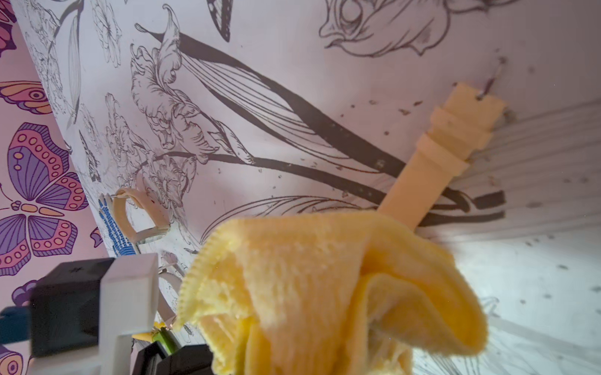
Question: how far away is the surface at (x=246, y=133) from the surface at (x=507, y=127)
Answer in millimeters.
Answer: 123 millimeters

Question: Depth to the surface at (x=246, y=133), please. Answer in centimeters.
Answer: 15.1 centimeters

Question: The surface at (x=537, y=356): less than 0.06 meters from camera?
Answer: nope

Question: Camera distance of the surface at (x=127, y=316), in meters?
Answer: 0.123 meters

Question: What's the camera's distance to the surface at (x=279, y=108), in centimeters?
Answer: 12.8 centimeters

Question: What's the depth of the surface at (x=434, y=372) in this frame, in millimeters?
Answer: 123 millimeters

